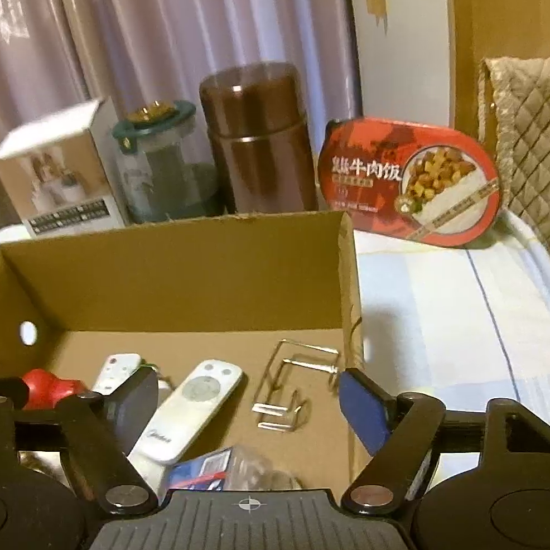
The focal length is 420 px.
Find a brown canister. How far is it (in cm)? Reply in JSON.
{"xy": [257, 130], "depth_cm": 40.4}
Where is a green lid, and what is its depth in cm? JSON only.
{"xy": [158, 117], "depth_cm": 43.1}
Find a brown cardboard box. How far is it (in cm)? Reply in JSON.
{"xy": [177, 293], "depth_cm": 36.8}
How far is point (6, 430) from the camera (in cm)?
7.0
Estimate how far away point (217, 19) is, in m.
1.087
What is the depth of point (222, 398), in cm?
31.5
